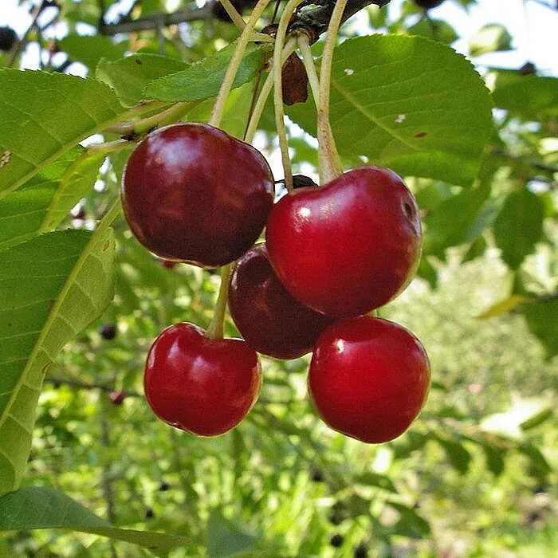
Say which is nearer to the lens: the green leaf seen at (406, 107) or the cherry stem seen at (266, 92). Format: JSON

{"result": "cherry stem"}

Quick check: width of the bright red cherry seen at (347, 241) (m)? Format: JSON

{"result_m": 0.021}

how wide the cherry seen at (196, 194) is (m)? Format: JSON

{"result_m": 0.020}

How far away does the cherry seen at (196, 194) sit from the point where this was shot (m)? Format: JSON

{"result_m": 0.154}

